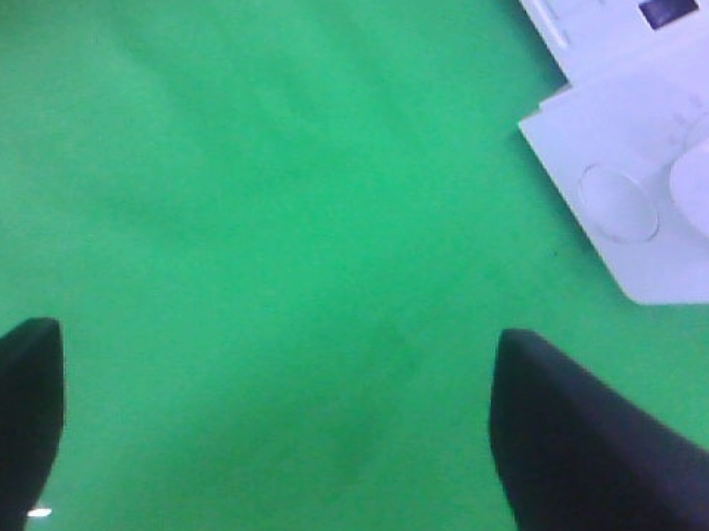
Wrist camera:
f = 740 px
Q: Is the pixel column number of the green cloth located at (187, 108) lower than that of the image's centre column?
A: yes
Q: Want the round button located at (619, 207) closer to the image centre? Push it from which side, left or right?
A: right
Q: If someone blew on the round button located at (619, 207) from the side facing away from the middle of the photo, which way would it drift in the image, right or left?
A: left
